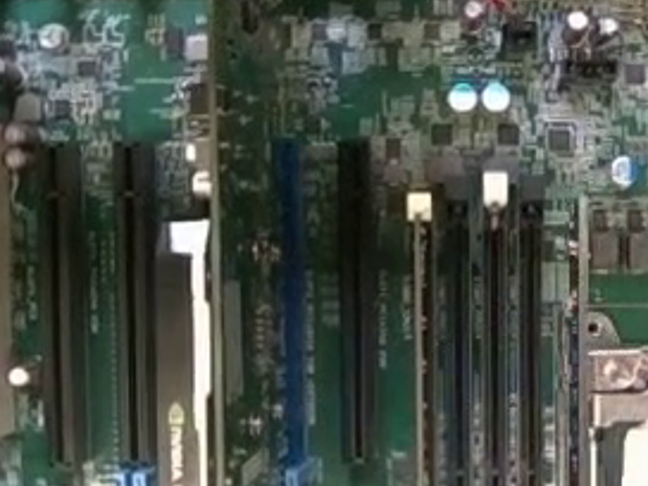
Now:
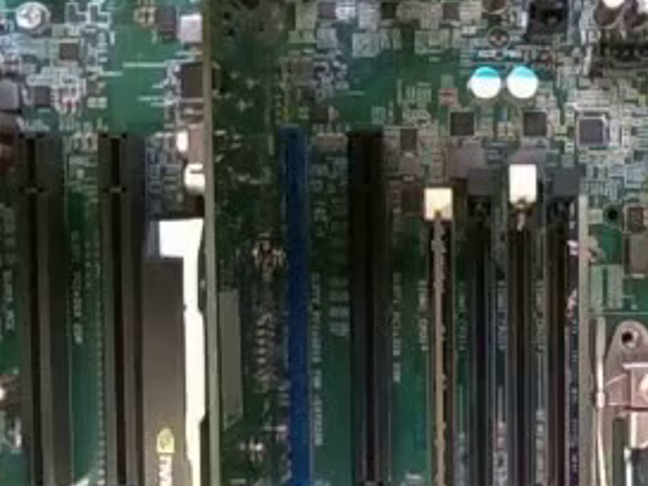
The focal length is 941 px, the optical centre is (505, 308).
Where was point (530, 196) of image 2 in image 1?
[502, 200]
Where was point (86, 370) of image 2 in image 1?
[102, 357]
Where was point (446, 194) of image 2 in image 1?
[426, 197]
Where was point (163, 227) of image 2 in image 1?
[173, 228]
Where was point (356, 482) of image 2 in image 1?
[345, 458]
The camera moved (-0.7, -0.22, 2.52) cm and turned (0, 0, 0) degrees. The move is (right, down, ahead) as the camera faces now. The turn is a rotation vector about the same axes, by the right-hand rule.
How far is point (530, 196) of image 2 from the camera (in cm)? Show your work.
Match in image 1: (502, 200)
Lens distortion: small
With the camera's turn undone = (502, 200) rotated by (0, 0, 0) degrees = (502, 200)
Shift in x = 502 - 530 = -28 px
Pixels from centre = 502 - 505 = -3 px
Depth = (focal length · move right - pixels from centre · move ahead) / shift = (941 · (-0.7) - (-3) · 2.52) / (-28) = (-658.7 - (-7.56)) / (-28) = -651.14 / (-28) = 23.3 cm
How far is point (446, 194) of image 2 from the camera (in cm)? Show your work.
Match in image 1: (426, 197)
Lens distortion: small
With the camera's turn undone = (426, 197) rotated by (0, 0, 0) degrees = (426, 197)
Shift in x = 426 - 446 = -20 px
Pixels from centre = 426 - 505 = -79 px
Depth = (focal length · move right - pixels from centre · move ahead) / shift = (941 · (-0.7) - (-79) · 2.52) / (-20) = (-658.7 - (-199.08)) / (-20) = -459.62 / (-20) = 23.0 cm
